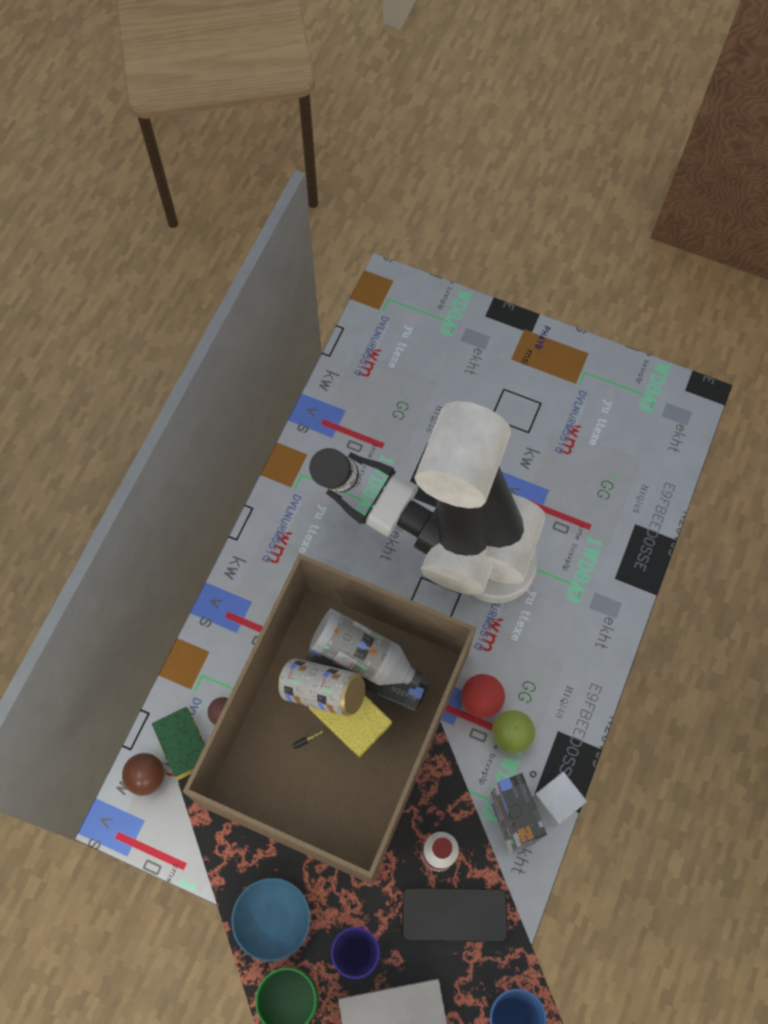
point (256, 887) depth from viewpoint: 176 cm
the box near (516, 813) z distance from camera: 166 cm
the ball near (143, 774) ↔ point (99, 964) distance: 86 cm
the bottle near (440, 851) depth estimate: 170 cm
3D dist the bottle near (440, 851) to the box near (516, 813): 13 cm
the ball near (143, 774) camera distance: 178 cm
